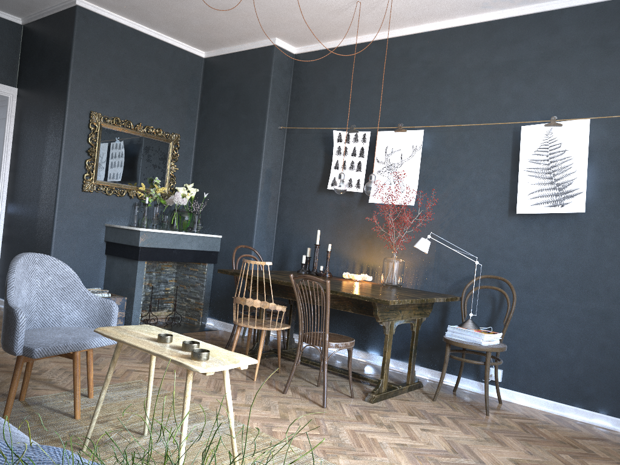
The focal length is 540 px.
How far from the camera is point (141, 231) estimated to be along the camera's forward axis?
16.3 feet

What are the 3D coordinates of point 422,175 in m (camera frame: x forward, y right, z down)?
(4.62, 0.97, -0.57)

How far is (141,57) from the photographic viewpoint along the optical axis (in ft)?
18.0

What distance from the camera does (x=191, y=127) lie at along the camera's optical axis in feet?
19.8

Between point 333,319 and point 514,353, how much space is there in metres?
1.70

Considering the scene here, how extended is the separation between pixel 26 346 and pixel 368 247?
3049 millimetres

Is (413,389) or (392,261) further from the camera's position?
(392,261)

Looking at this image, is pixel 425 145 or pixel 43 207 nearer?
pixel 425 145

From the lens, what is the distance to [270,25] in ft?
16.5

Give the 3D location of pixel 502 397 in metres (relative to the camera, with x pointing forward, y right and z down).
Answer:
(4.04, 1.45, 1.18)

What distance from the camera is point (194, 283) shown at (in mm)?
5785

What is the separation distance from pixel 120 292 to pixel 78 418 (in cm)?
254

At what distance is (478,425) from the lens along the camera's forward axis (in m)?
3.37

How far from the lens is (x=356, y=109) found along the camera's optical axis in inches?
200

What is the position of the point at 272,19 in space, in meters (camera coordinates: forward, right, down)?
(4.91, -0.35, -2.03)

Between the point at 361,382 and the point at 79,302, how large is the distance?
2.12 meters

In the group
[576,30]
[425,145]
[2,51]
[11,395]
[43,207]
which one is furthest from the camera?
[2,51]

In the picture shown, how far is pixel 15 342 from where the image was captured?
2.52m

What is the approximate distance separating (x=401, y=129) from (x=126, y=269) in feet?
9.46

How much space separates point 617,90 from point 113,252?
14.7 ft

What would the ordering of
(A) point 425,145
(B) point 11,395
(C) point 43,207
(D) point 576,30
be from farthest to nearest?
(C) point 43,207
(A) point 425,145
(D) point 576,30
(B) point 11,395

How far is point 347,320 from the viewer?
5007 millimetres

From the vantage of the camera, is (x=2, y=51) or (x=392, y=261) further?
(x=2, y=51)
